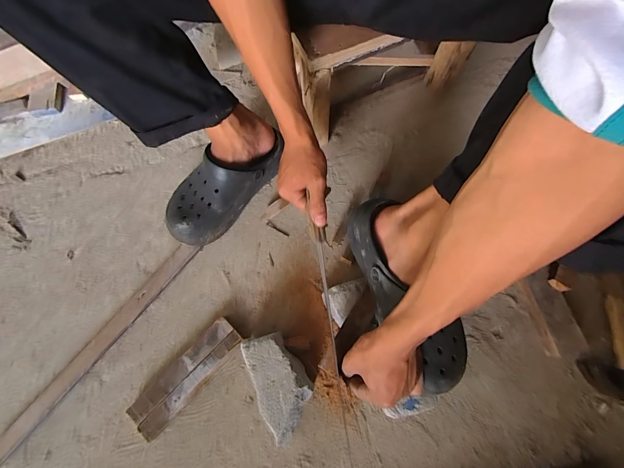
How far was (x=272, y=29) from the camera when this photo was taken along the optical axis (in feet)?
1.039

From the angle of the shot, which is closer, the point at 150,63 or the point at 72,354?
the point at 150,63

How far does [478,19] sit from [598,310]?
0.535m

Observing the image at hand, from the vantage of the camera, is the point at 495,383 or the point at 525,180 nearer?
the point at 525,180

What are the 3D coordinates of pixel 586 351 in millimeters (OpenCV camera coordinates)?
(446, 192, 484)

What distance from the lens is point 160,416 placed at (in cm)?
46.9

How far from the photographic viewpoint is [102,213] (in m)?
0.587

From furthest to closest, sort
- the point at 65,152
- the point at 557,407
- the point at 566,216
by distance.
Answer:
the point at 65,152 > the point at 557,407 > the point at 566,216

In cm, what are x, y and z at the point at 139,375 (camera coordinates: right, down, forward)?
(-29.3, 24.0, 50.5)

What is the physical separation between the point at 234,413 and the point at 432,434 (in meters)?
0.322

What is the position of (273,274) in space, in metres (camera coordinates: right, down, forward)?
(-0.071, 0.074, 0.550)

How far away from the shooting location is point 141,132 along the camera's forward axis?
1.516 feet

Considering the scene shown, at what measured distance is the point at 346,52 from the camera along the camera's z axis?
42.0 centimetres

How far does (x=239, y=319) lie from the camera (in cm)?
52.7

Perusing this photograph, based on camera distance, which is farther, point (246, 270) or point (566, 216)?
point (246, 270)

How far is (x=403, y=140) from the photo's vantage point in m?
0.621

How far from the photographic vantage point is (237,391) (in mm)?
495

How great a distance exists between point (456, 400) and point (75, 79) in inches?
28.57

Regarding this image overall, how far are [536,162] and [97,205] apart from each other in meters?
0.697

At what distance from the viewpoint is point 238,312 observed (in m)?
0.529

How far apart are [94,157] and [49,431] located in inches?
19.70

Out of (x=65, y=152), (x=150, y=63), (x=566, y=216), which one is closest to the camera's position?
(x=566, y=216)

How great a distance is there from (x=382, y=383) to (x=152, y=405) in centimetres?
37.8
